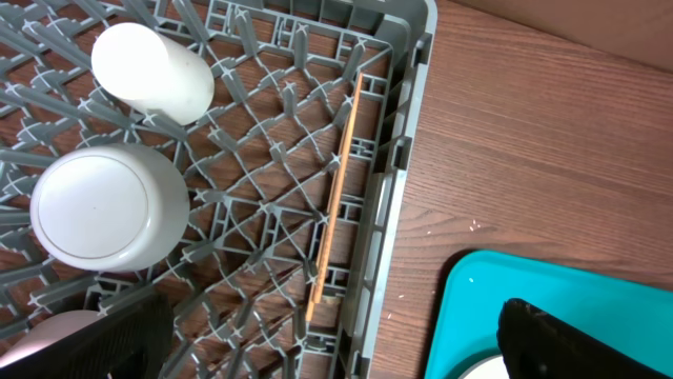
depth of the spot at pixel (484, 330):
40.0 cm
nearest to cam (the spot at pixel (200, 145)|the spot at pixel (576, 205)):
The spot at pixel (200, 145)
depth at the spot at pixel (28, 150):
34.1 cm
